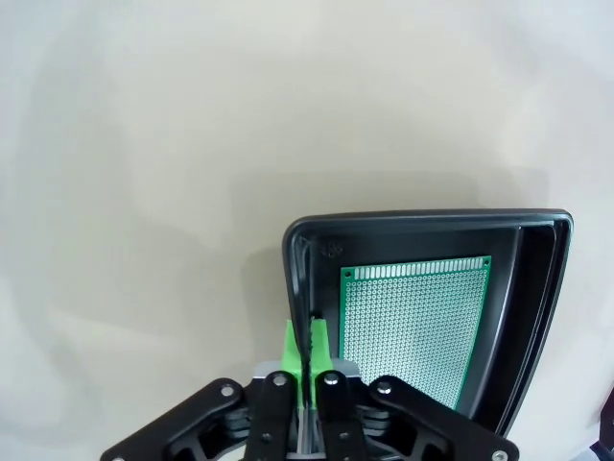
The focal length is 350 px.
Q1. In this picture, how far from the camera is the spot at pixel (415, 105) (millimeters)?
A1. 138 mm

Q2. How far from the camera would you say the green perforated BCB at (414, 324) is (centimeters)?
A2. 16.8 cm

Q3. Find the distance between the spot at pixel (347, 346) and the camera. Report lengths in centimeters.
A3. 16.1 cm

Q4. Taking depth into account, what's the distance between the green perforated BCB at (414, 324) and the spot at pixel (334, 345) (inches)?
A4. 1.7 in

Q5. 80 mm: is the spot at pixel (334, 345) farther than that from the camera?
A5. Yes

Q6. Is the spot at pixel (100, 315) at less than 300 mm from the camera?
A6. Yes

